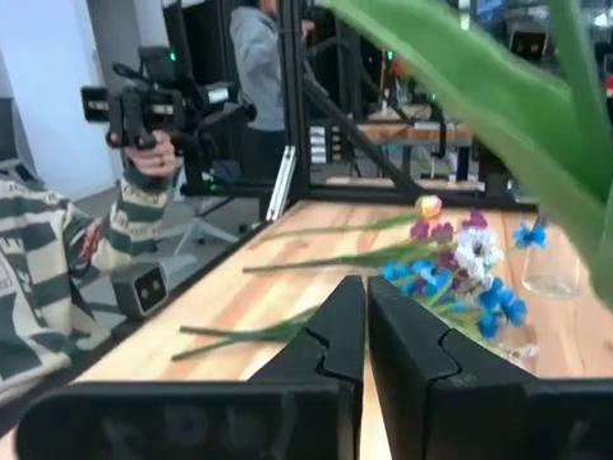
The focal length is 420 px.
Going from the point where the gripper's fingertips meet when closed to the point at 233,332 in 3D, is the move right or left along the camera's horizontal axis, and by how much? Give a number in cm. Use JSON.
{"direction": "left", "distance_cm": 9.0}

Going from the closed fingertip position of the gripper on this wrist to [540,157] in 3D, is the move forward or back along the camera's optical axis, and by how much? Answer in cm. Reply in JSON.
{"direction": "back", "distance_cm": 3.1}

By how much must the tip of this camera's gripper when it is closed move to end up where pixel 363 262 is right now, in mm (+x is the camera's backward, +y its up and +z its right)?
(-415, -23, 55)

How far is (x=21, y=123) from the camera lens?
3484 millimetres

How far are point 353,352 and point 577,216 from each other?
0.175 ft

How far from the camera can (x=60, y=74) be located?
363.2cm

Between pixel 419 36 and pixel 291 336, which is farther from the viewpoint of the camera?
pixel 291 336

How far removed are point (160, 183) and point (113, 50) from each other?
394.3cm

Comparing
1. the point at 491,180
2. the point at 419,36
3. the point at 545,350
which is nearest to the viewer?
the point at 419,36

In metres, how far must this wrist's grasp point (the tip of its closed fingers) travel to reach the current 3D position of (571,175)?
0.054

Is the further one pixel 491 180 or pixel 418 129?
pixel 418 129

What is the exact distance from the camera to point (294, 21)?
0.708m

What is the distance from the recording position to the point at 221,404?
0.035 metres

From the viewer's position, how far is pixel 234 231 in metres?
2.975

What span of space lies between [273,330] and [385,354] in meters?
0.347

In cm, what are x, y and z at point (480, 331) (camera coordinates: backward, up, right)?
(-36.4, -9.1, 15.7)

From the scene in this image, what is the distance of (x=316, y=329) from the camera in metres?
0.075

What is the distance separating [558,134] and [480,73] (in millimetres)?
20

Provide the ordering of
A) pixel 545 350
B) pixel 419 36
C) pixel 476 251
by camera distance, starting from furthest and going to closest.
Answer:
pixel 545 350
pixel 476 251
pixel 419 36

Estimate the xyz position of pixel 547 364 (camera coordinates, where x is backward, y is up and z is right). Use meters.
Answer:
(-0.340, -0.115, 0.206)

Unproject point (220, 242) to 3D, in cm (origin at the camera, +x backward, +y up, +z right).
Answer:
(-290.8, -8.2, -58.6)

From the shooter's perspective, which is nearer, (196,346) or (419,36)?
(419,36)

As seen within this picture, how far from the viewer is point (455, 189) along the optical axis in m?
0.755

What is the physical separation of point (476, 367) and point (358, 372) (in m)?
0.017

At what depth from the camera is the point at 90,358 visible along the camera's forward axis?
1.319ft

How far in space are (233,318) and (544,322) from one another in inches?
12.51

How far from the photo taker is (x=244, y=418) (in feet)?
0.115
